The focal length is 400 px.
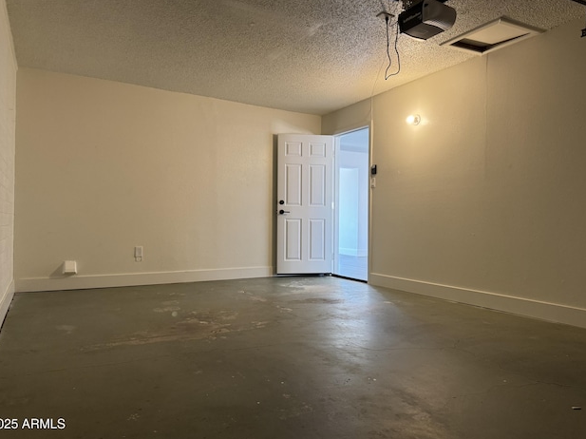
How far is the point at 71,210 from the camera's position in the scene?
4609 millimetres

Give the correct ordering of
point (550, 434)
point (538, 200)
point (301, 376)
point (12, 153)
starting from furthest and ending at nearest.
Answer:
point (12, 153), point (538, 200), point (301, 376), point (550, 434)

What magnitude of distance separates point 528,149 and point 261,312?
275 centimetres

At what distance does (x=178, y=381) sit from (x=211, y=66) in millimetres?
3368

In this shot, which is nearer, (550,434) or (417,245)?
(550,434)

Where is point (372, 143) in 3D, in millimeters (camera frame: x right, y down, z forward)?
(1051, -1007, 5264)

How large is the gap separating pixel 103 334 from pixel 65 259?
2.20 metres

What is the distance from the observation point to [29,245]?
4397 millimetres

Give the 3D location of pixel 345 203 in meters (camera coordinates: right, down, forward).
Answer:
(1.34, -0.40, 10.30)

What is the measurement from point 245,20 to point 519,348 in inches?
124

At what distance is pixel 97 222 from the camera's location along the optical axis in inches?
186

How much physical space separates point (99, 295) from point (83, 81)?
2.49 metres

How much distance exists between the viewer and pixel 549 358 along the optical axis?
2385 mm

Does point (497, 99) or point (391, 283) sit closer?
point (497, 99)

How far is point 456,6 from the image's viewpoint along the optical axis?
3.03 m

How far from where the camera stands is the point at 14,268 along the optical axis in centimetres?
431

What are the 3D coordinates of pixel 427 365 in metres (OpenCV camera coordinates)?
(0.75, 0.81, 2.24)

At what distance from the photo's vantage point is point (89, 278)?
468 cm

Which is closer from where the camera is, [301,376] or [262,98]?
[301,376]

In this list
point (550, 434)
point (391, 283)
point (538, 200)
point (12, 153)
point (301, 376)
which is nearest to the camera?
point (550, 434)

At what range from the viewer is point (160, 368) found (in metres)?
2.17

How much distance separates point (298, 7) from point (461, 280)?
298cm

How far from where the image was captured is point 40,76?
176 inches
